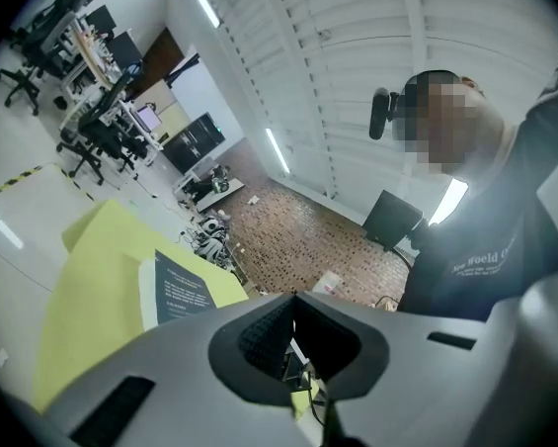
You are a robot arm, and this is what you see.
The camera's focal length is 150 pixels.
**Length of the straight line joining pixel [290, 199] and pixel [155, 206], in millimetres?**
Around 2986 millimetres

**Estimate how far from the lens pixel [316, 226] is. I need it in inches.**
Around 122.9 inches

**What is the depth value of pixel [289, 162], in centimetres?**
Around 391.4 centimetres

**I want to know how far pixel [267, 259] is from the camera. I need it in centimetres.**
Around 315.3 centimetres

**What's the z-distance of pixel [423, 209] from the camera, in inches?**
Around 66.9 inches

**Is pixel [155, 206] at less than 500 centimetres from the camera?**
Yes

